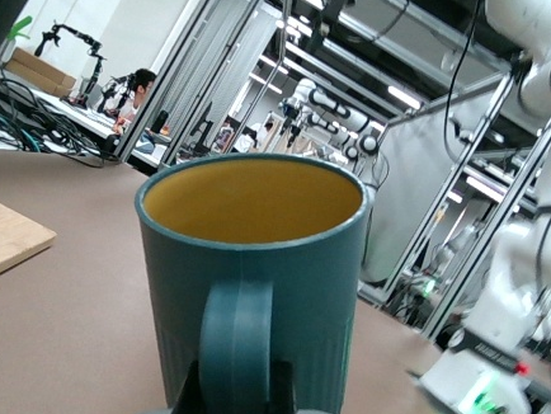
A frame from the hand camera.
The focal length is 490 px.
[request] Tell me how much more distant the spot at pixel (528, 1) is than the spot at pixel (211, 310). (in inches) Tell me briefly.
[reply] Around 30.6 inches, I think.
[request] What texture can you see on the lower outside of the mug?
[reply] Vertical ridges
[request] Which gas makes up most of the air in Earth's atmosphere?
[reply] Nitrogen
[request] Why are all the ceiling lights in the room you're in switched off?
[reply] They aren't off; several long ceiling lights are glowing white.
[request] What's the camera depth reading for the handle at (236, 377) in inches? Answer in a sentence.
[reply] The handle at (236, 377) sits about 4.6 inches away.
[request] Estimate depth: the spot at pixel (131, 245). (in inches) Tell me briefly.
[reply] About 30.8 inches.
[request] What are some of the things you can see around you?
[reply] A mug, robot arms, cables, metal frames, people
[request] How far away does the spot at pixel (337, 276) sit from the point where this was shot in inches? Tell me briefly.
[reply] 5.6 inches, roughly.
